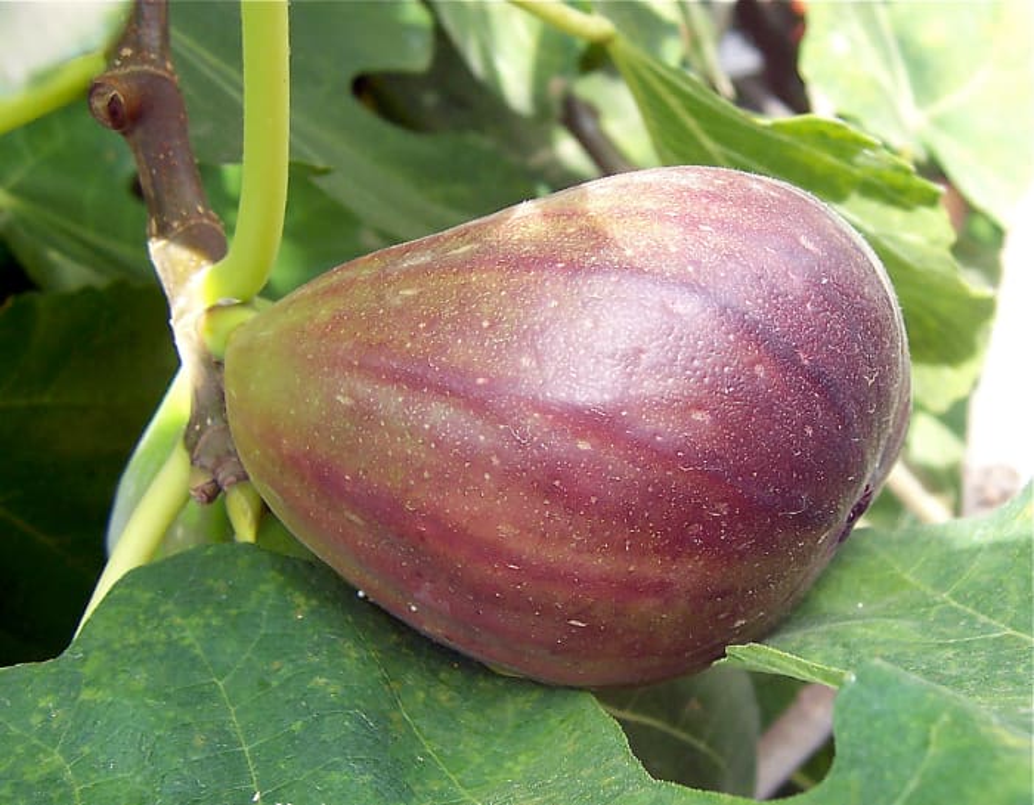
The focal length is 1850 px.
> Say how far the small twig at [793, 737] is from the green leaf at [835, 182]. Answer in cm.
I'd say 6.1 centimeters.
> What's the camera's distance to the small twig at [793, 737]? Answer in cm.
20.5 centimeters from the camera.
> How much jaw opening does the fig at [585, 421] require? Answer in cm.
Around 3.8 centimeters across.
